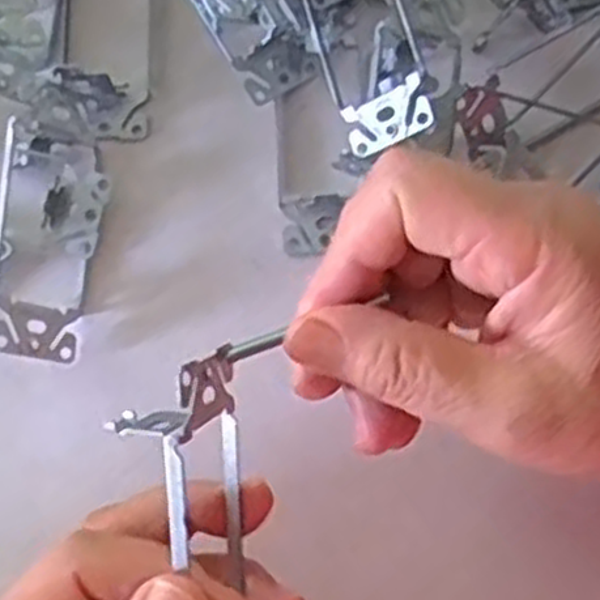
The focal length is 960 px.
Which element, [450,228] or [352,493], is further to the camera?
[352,493]

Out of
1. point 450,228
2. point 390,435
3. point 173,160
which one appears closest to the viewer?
point 450,228

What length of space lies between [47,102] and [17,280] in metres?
0.069

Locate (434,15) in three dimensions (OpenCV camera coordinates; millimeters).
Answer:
(52, -110, 373)

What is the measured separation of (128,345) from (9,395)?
4.8 cm

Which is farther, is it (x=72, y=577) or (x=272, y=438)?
(x=272, y=438)

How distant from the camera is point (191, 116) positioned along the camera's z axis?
38.1 centimetres

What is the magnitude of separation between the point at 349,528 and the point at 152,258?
12.8 cm

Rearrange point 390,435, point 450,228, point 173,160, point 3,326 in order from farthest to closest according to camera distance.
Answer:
point 173,160 → point 3,326 → point 390,435 → point 450,228

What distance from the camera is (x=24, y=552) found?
0.343m

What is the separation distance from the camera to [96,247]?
0.369 metres

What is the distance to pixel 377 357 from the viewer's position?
262mm

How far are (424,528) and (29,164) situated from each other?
205 mm

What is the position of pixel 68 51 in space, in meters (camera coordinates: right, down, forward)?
(-0.094, -0.101, 0.390)

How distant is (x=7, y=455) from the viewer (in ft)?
1.157

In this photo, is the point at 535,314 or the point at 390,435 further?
the point at 390,435

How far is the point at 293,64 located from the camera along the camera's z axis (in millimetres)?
388

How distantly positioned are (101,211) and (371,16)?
13.6 cm

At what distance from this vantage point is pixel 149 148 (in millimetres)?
381

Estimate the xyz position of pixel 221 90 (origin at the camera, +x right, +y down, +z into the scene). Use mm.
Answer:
(-31, -83, 381)

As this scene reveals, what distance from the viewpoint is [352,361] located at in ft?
0.866

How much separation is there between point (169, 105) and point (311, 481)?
0.159 m

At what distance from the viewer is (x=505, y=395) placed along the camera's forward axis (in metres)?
0.258
